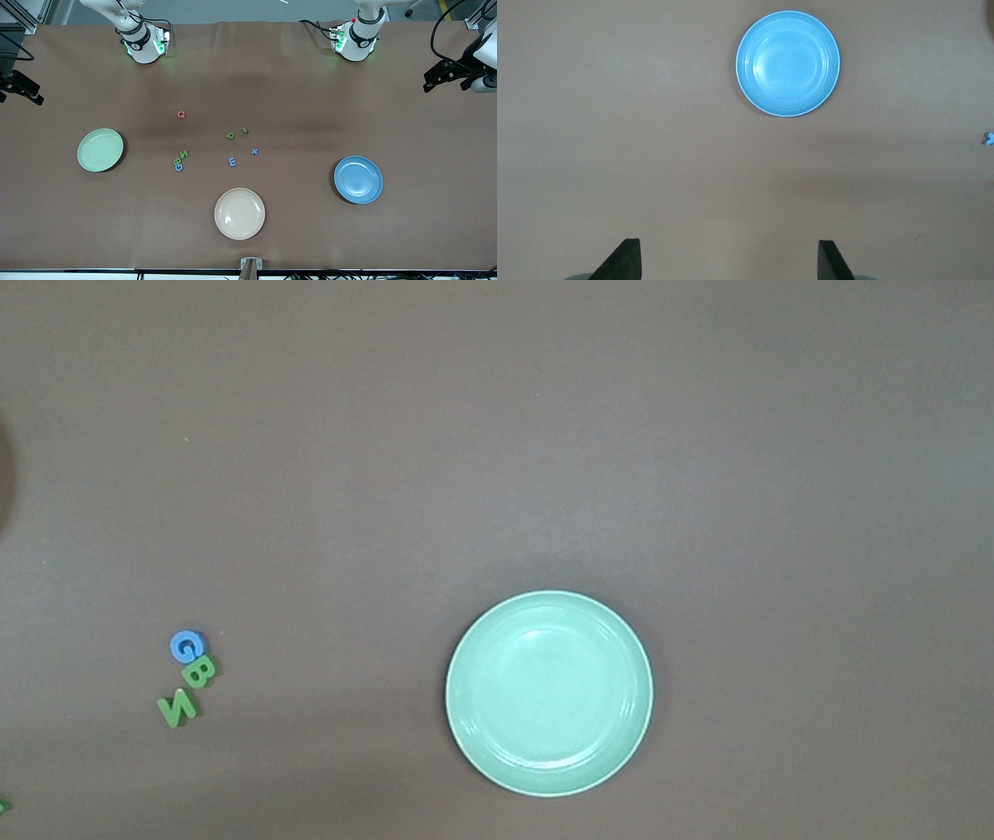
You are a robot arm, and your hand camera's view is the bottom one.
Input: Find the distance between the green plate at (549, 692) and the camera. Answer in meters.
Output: 0.653 m, roughly.
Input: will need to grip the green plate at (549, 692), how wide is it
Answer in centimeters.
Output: It's about 19.9 cm across.
